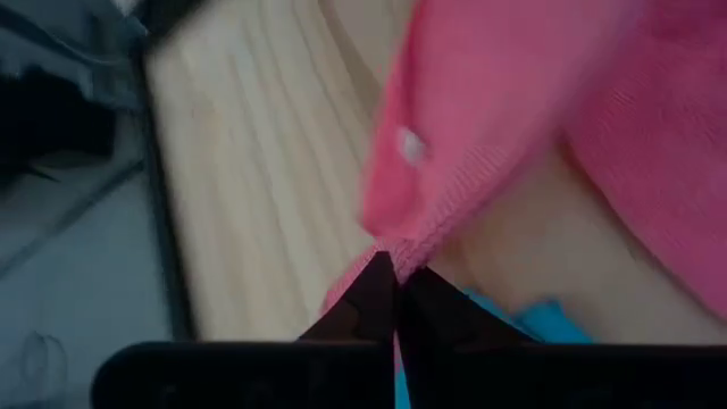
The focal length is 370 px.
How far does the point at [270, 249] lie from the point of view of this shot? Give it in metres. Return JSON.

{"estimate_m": 0.339}

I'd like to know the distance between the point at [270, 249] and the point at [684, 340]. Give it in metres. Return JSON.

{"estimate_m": 0.295}

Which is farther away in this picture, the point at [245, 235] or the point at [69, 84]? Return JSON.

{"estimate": "point at [69, 84]"}

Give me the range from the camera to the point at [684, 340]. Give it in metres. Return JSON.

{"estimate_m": 0.187}

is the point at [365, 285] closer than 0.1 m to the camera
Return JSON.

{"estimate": true}

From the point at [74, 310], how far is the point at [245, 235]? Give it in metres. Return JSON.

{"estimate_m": 2.188}

